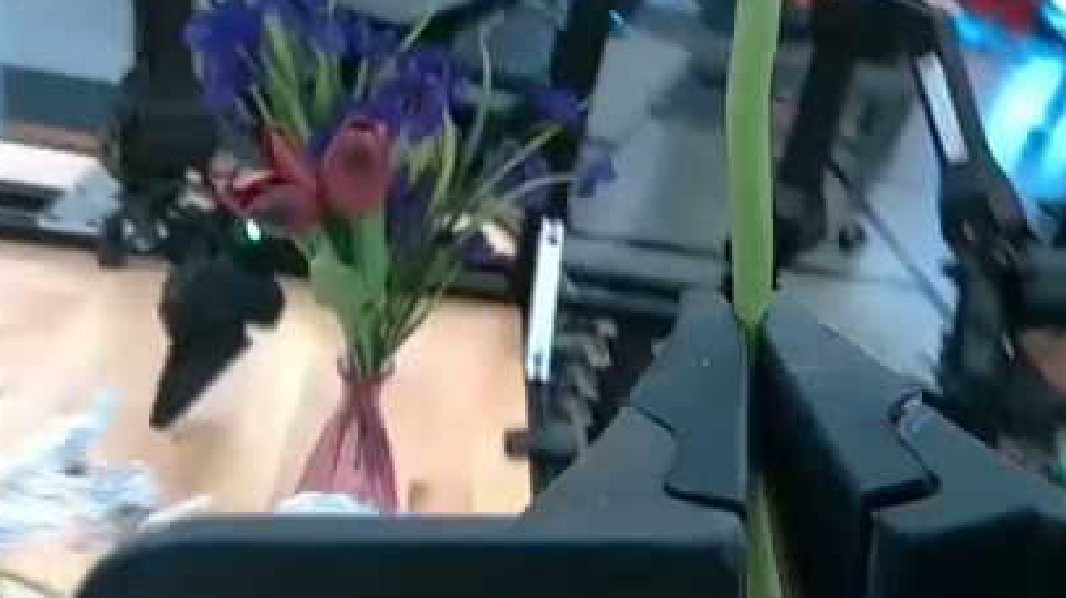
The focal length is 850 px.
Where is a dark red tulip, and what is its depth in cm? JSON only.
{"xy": [356, 165], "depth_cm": 41.7}
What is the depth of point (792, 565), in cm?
8.1
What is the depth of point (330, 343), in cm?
76.5
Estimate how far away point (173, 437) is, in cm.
61.7
